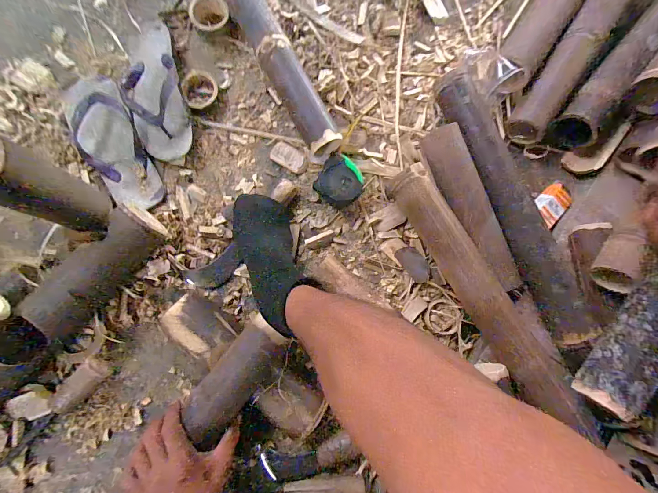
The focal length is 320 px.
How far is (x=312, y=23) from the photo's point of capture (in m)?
0.588

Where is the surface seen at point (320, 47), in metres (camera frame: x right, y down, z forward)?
(-0.016, -0.375, 0.593)

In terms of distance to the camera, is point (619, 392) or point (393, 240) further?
point (393, 240)

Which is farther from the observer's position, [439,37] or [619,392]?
[439,37]

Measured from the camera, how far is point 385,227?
0.569 meters

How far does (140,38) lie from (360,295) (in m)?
0.589

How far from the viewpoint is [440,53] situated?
620 millimetres

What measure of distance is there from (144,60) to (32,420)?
0.619 metres

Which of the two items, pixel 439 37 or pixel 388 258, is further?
pixel 439 37

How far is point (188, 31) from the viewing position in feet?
1.851

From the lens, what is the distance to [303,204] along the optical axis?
56.0 centimetres

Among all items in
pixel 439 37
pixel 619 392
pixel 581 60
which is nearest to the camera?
pixel 619 392

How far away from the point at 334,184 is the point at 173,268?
0.307 m

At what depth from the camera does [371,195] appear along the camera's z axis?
57.6 cm

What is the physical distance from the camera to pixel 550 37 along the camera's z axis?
0.567 meters

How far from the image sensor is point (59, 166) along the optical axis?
0.517 metres

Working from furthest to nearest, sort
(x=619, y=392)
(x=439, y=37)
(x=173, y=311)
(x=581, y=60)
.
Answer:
(x=439, y=37)
(x=581, y=60)
(x=173, y=311)
(x=619, y=392)

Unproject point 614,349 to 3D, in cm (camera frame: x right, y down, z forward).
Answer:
(34.6, 12.5, 38.2)

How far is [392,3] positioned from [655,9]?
0.488 metres

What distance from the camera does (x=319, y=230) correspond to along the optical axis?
55.9cm

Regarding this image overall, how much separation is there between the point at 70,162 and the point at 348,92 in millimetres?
494

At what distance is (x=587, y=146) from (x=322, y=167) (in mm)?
480

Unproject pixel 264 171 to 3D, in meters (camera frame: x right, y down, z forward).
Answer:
(-0.115, -0.134, 0.565)
